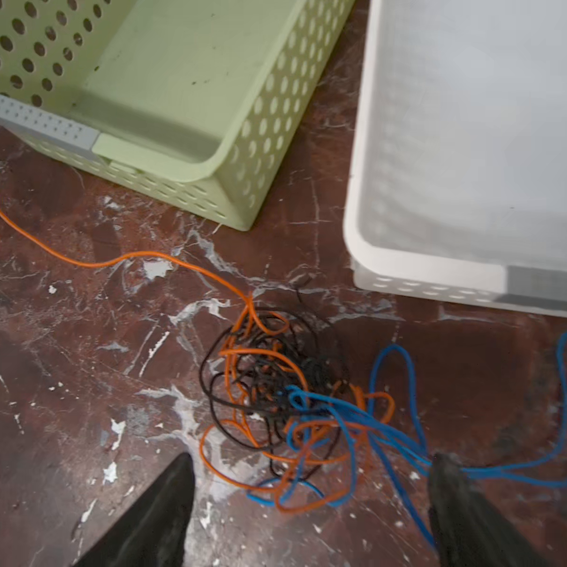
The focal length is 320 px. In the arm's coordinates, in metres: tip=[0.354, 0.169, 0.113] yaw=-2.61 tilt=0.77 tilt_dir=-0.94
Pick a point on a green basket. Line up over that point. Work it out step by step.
Green basket: at (160, 93)
Going straight down, the gripper lands at: (320, 429)
Offset right in the image ≈ -0.127 m
Offset up in the image ≈ 0.239 m
Image right, in the arm's axes = (cos(yaw), sin(yaw)) = (cos(-2.61), sin(-2.61)) = (-0.862, -0.507)
Image up, in the arm's axes = (-sin(yaw), cos(yaw)) = (0.507, -0.862)
Move = offset right × image right + offset up × image up = -0.127 × (-0.862, -0.507) + 0.239 × (0.507, -0.862) = (0.231, -0.142) m
Target = tip + move = (0.354, 0.169) + (0.231, -0.142) = (0.585, 0.027) m
Length of the move = √(0.231² + (-0.142)²) = 0.271 m
Lined up before moving (within 0.02 m)? 0.271 ≥ 0.02, so no
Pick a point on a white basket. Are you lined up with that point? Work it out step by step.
White basket: at (563, 162)
Going straight down, the gripper lands at: (320, 429)
Offset right in the image ≈ 0.169 m
Offset up in the image ≈ 0.159 m
Image right, in the arm's axes = (cos(yaw), sin(yaw)) = (cos(-2.61), sin(-2.61)) = (-0.862, -0.507)
Image up, in the arm's axes = (-sin(yaw), cos(yaw)) = (0.507, -0.862)
Move = offset right × image right + offset up × image up = 0.169 × (-0.862, -0.507) + 0.159 × (0.507, -0.862) = (-0.065, -0.223) m
Target = tip + move = (0.354, 0.169) + (-0.065, -0.223) = (0.289, -0.054) m
Length of the move = √((-0.065)² + (-0.223)²) = 0.232 m
Lined up (within 0.02 m)? 0.232 ≥ 0.02, so no
